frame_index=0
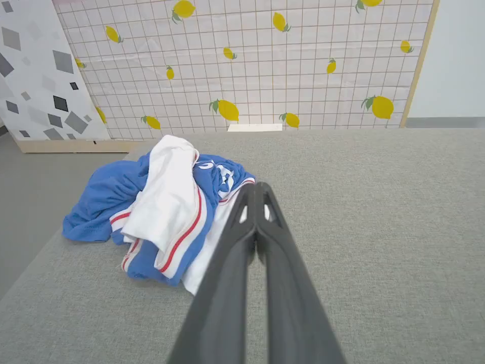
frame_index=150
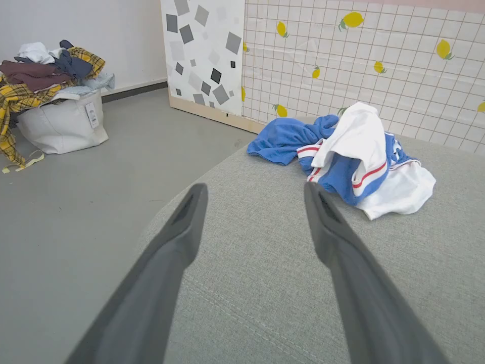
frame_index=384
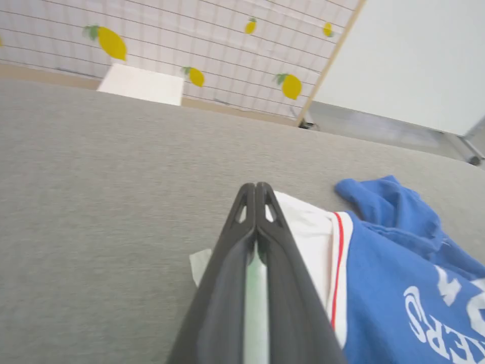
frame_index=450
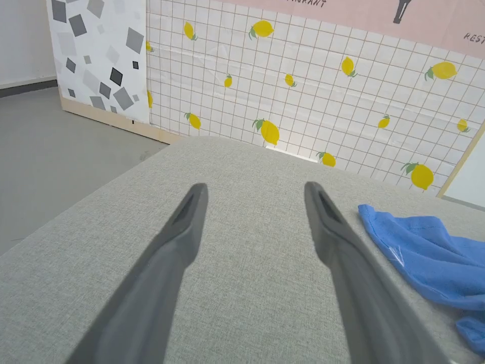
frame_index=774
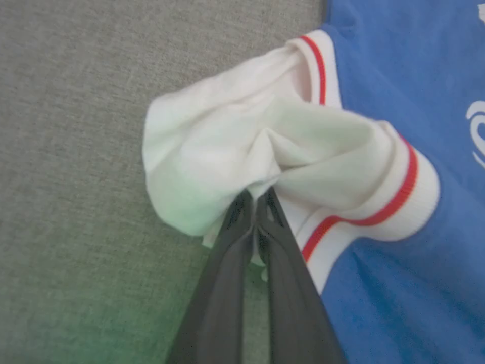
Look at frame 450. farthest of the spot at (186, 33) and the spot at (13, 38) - The spot at (13, 38)
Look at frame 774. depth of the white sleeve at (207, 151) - 0.091 meters
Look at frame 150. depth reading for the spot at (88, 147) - 1.161 meters
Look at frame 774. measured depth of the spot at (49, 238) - 0.083 meters
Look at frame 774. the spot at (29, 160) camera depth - 0.084 meters
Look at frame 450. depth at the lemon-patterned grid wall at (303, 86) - 0.858 meters
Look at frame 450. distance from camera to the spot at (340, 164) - 0.944 meters
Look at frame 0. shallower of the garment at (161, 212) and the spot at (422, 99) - The garment at (161, 212)
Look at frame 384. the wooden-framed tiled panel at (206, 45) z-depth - 0.733 meters
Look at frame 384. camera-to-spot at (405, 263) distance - 0.241 meters
